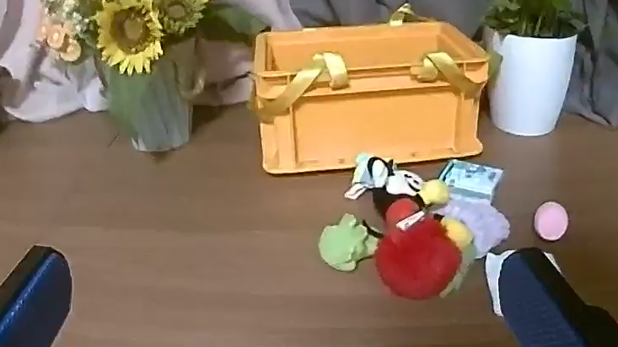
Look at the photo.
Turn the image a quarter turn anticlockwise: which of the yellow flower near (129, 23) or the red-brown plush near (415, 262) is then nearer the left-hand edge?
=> the yellow flower
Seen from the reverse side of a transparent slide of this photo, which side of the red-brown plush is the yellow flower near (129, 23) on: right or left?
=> right
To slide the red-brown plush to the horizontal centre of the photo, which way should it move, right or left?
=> left
